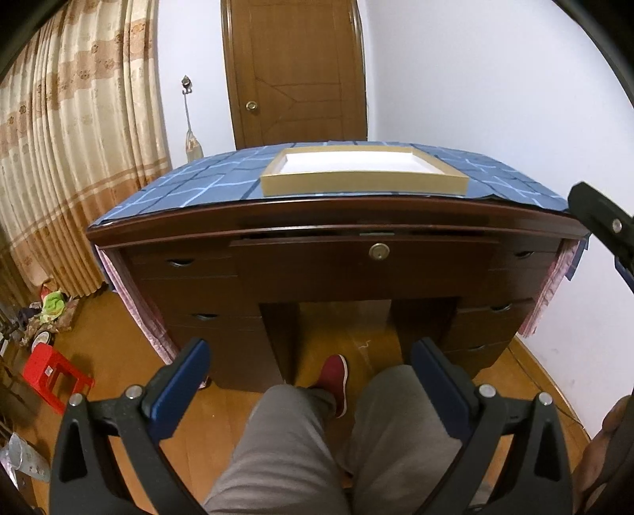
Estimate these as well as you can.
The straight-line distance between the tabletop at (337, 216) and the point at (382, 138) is 1467 mm.
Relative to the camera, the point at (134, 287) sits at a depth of 512 mm.
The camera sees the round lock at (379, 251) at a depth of 344 mm.
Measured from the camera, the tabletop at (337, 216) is 336 mm away.
